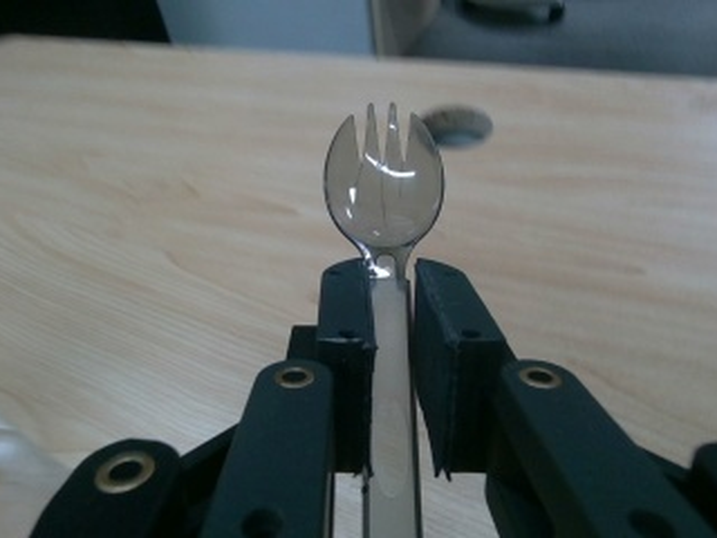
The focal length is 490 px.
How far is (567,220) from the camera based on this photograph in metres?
0.245

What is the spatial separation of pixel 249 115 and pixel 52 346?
207 mm

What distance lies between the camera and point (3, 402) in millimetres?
214

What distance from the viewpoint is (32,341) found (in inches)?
9.27

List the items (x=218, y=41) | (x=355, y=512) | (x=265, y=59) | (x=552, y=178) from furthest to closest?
(x=218, y=41) > (x=265, y=59) > (x=552, y=178) > (x=355, y=512)

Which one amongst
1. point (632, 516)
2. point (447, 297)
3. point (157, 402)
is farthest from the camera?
point (157, 402)

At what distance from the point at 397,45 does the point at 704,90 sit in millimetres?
1442

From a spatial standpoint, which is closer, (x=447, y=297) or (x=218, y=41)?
(x=447, y=297)

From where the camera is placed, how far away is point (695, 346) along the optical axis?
19.1 cm

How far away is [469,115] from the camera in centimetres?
31.9

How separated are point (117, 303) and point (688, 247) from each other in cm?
27.6

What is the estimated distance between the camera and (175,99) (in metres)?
0.390

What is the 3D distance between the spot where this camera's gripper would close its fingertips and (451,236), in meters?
0.143

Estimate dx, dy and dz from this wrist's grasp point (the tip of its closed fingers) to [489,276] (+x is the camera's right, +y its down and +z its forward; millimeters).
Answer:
(54, -3, 115)

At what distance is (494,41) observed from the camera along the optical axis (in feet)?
5.306

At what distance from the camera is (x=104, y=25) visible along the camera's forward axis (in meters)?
1.372

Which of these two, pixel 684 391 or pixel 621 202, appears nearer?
pixel 684 391

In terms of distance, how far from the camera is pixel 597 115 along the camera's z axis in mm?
302

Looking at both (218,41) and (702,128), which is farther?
(218,41)

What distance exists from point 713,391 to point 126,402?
231 millimetres

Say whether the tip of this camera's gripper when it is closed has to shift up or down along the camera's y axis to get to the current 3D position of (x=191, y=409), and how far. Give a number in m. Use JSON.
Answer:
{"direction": "down", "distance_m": 0.052}

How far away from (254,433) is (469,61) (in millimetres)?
1678

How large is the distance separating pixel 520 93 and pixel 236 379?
26.3 centimetres

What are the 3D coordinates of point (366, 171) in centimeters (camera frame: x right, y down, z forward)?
(0.2, -2.5, 12.3)

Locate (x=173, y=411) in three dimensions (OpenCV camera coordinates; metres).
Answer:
(-0.077, 0.059, 0.200)

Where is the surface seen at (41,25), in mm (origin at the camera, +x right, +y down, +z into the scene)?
(-861, -660, 1292)

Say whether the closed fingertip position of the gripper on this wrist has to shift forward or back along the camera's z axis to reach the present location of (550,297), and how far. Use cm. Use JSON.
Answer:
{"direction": "forward", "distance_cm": 10.3}
